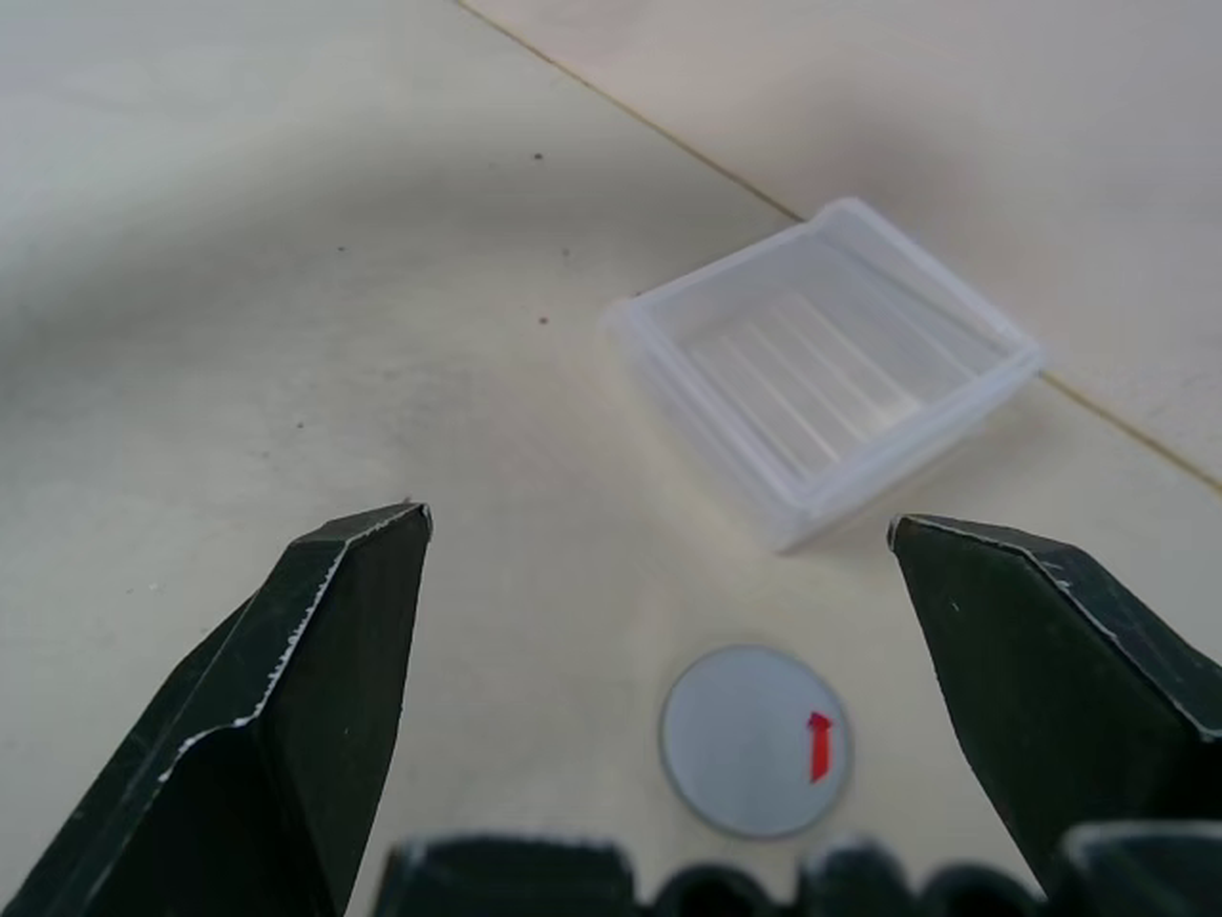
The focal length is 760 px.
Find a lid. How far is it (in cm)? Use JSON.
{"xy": [758, 740], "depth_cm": 18.2}
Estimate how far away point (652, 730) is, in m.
0.184
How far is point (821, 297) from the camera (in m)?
0.265
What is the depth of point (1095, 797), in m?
0.066
